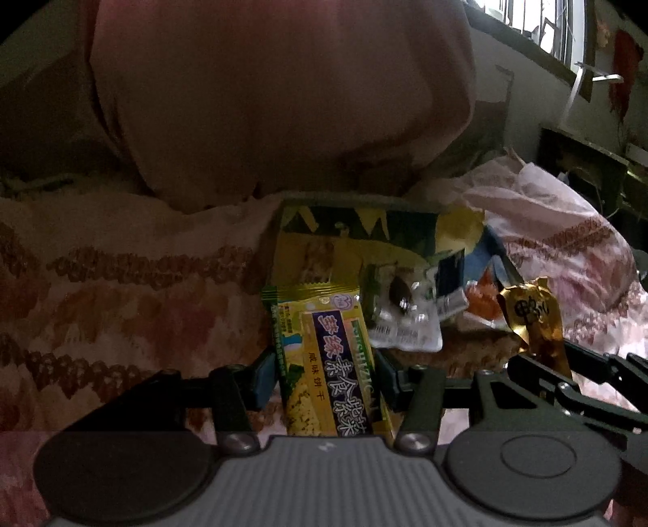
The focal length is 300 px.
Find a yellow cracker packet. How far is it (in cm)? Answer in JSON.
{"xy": [325, 357], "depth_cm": 14.3}
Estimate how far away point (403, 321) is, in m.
0.288
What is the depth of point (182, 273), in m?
0.332
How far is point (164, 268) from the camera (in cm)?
34.0
